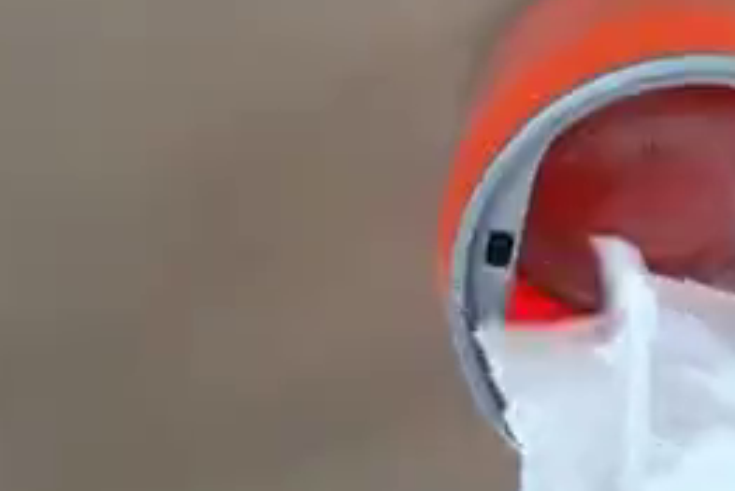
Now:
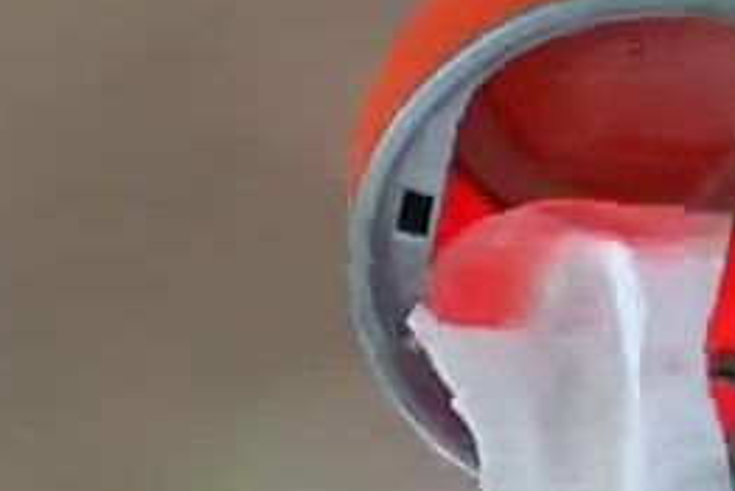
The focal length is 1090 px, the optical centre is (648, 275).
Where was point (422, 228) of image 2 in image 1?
[504, 264]
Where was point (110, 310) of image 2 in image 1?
[185, 399]
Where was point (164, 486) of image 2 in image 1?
out of view
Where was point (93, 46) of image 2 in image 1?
[185, 162]
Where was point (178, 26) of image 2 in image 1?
[258, 142]
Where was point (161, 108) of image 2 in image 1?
[240, 213]
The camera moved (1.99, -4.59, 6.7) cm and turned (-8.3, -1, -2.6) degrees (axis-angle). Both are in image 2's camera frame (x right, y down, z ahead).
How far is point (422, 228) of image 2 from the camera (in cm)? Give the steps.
Match in image 1: (504, 264)
Lens distortion: small
Without the rotation = (504, 264) rotated by (8.3, 1, 2.6) degrees = (526, 99)
Shift in y = 99 - 228 = -129 px
Pixels from centre = 99 - 275 = -176 px
Depth = (focal length * move down - pixels from centre * move ahead) / shift = (1090 * (-4.59) - (-176) * 6.7) / (-129) = (-5003.1 - (-1179.2)) / (-129) = -3823.9 / (-129) = 29.6 cm
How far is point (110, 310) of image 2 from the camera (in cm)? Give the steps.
Match in image 1: (185, 399)
Lens distortion: small
Without the rotation = (185, 399) rotated by (8.3, 1, 2.6) degrees = (208, 220)
Shift in x = 208 - 110 = 98 px
Pixels from centre = 208 - 648 = -440 px
Depth = (focal length * move right - pixels from centre * move ahead) / shift = (1090 * 1.99 - (-440) * 6.7) / 98 = (2169.1 - (-2948)) / 98 = 5117.1 / 98 = 52.2 cm
